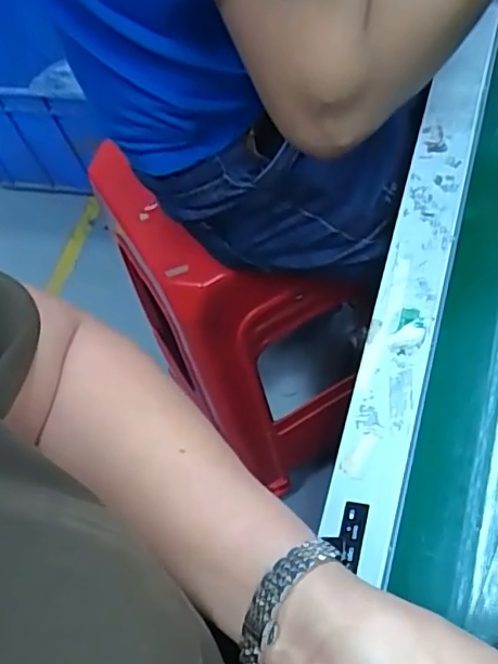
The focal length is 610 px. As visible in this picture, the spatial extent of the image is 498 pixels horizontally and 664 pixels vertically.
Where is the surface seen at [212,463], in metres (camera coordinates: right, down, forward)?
(-0.016, 0.062, 0.280)

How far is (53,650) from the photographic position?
0.545 feet

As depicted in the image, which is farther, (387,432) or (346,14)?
(346,14)

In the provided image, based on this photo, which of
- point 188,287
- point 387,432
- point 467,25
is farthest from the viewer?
point 188,287

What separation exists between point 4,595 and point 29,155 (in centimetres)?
169.3

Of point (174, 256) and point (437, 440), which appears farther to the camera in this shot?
point (174, 256)

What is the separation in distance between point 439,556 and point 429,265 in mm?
194

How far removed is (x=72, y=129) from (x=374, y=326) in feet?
4.448

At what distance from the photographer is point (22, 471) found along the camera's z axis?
0.718ft

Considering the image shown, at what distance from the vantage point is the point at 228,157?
60.5 cm

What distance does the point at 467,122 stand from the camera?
46.9cm

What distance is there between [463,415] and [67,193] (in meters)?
1.633

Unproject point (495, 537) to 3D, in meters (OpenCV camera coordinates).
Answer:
(0.131, 0.109, 0.293)

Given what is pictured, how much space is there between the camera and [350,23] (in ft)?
1.441

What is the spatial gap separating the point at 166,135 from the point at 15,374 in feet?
1.237

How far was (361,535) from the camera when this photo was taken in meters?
0.309

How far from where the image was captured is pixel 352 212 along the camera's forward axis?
2.091 feet

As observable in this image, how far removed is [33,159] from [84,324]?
4.985ft

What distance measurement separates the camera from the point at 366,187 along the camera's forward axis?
0.626 metres

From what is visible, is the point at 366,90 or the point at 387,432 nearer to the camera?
the point at 387,432

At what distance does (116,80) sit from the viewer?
0.570m

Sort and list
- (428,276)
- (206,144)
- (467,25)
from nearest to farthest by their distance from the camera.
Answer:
(428,276) → (467,25) → (206,144)

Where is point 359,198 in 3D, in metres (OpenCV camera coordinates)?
(0.113, -0.121, 0.631)
